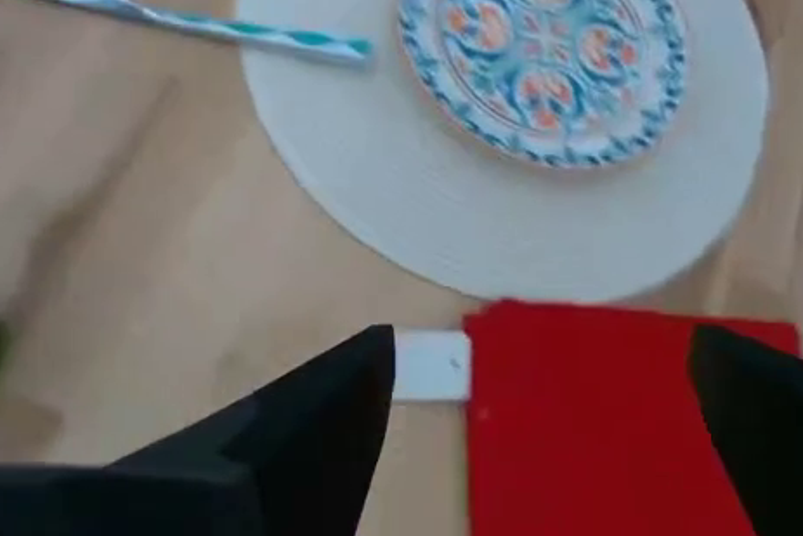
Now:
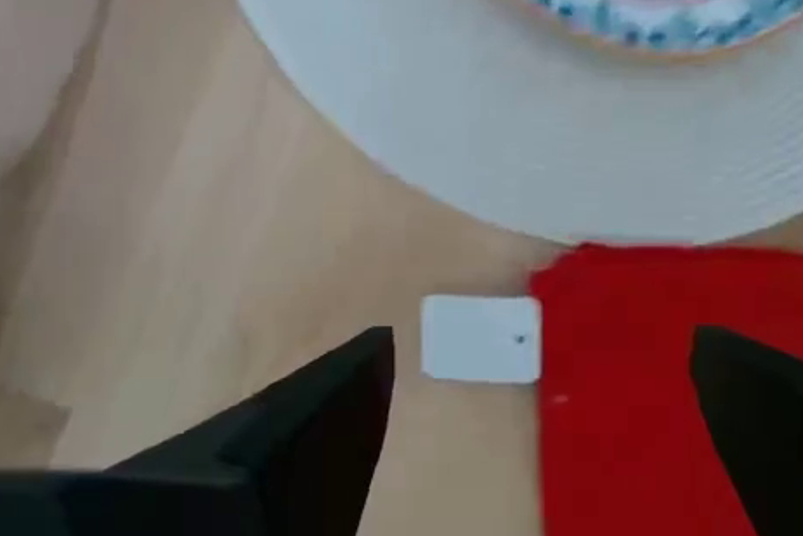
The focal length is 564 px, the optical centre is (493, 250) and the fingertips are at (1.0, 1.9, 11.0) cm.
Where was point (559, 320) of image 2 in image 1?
[486, 351]
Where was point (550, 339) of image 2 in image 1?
[478, 366]
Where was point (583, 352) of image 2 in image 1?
[503, 377]
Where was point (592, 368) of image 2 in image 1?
[510, 390]
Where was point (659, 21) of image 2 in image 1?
[555, 150]
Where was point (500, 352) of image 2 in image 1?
[440, 374]
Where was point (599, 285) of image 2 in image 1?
[518, 326]
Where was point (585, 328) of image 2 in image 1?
[504, 358]
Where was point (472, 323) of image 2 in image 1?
[417, 350]
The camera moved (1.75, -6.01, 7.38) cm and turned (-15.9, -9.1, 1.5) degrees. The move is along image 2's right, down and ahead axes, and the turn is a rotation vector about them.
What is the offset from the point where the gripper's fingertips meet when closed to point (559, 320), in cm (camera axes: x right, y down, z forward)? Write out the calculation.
In image 1: (486, 351)
Lens distortion: small
Without the rotation = (486, 351) rotated by (15.9, 9.1, -1.5) degrees = (577, 192)
Parallax in y = 192 - 320 = -128 px
Pixels from centre = 192 - 250 = -58 px
Depth = (focal length * move down - pixels from centre * move ahead) / parallax = (564 * (-6.01) - (-58) * 7.38) / (-128) = (-3389.64 - (-428.04)) / (-128) = -2961.6 / (-128) = 23.1 cm
Right of the camera = (x - centre x) * depth / focal length = (559 - 493) * 23.1 / 564 = 2.7 cm
Down from the camera = (y - centre y) * depth / focal length = (320 - 250) * 23.1 / 564 = 2.9 cm
Offset = (right, down, depth) - fingertips = (2.7, 2.9, 23.1) - (1.0, 1.9, 11.0) = (1.7, 1.0, 12.1) cm
If I closed now, would that point be between the fingertips? no
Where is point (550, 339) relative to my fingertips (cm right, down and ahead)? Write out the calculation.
In image 1: (478, 366)
Lens distortion: small
Without the rotation = (478, 366) rotated by (15.9, 9.1, -1.5) degrees = (569, 207)
Parallax in y = 207 - 339 = -132 px
Pixels from centre = 207 - 250 = -43 px
Depth = (focal length * move down - pixels from centre * move ahead) / parallax = (564 * (-6.01) - (-43) * 7.38) / (-132) = (-3389.64 - (-317.34)) / (-132) = -3072.3 / (-132) = 23.3 cm
Right of the camera = (x - centre x) * depth / focal length = (550 - 493) * 23.3 / 564 = 2.4 cm
Down from the camera = (y - centre y) * depth / focal length = (339 - 250) * 23.3 / 564 = 3.7 cm
Offset = (right, down, depth) - fingertips = (2.4, 3.7, 23.3) - (1.0, 1.9, 11.0) = (1.4, 1.8, 12.3) cm
If I closed now, would that point be between the fingertips? no
